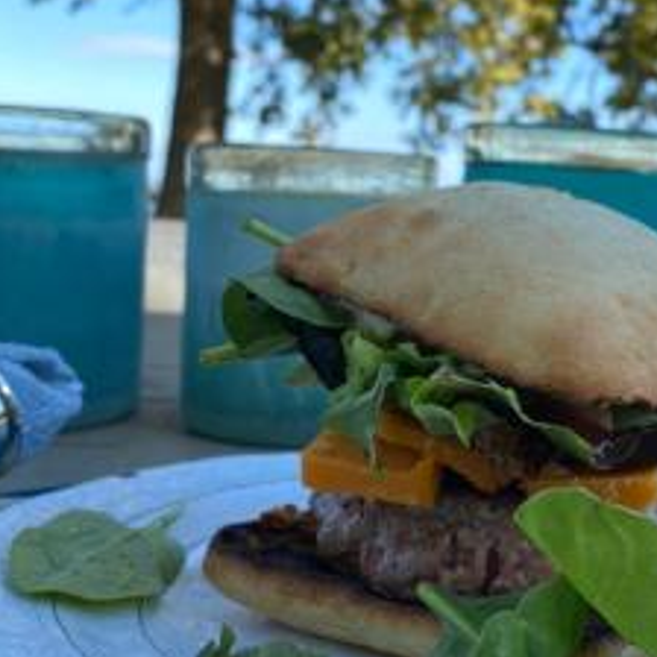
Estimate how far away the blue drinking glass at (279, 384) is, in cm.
39.7
